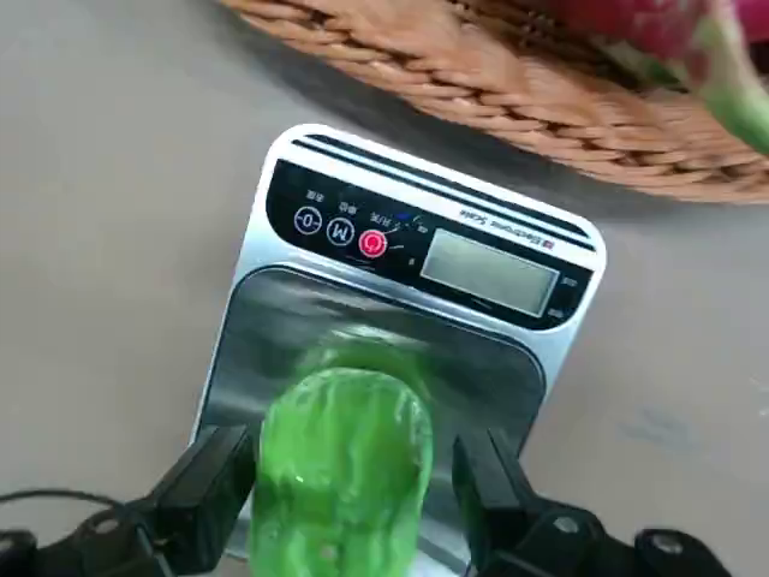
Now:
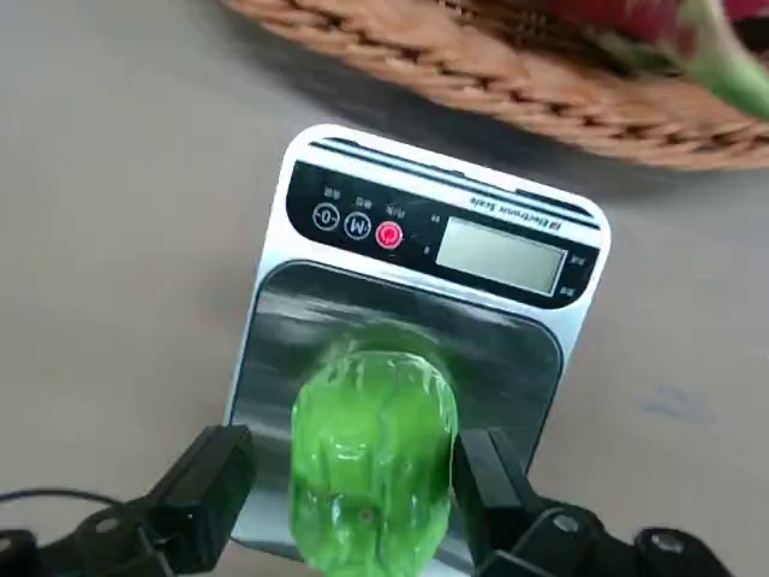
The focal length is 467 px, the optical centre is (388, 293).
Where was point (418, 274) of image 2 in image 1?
[401, 287]
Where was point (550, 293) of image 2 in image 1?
[538, 314]
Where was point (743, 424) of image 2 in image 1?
[728, 458]
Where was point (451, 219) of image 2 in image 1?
[438, 230]
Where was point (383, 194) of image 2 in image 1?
[369, 200]
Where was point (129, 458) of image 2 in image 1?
[98, 450]
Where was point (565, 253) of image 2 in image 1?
[556, 273]
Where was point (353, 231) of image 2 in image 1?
[336, 237]
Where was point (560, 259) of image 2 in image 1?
[551, 279]
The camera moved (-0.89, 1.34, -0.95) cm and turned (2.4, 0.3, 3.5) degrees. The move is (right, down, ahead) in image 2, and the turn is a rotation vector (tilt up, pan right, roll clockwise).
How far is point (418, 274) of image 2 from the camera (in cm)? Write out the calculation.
Match in image 1: (401, 287)
Lens distortion: small
Corrected for the turn = (401, 287) rotated by (-2.4, -0.3, -3.5) degrees = (399, 306)
Parallax in y = 306 - 274 = 32 px
Pixels from centre = 306 - 293 = 13 px
Depth = (focal length * move down - pixels from centre * move ahead) / parallax = (467 * 1.34 - 13 * (-0.95)) / 32 = (625.78 - (-12.35)) / 32 = 638.13 / 32 = 19.9 cm
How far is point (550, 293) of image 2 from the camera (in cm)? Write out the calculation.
Match in image 1: (538, 314)
Lens distortion: small
Corrected for the turn = (538, 314) rotated by (-2.4, -0.3, -3.5) degrees = (537, 324)
Parallax in y = 324 - 293 = 31 px
Pixels from centre = 324 - 293 = 31 px
Depth = (focal length * move down - pixels from centre * move ahead) / parallax = (467 * 1.34 - 31 * (-0.95)) / 31 = (625.78 - (-29.45)) / 31 = 655.23 / 31 = 21.1 cm
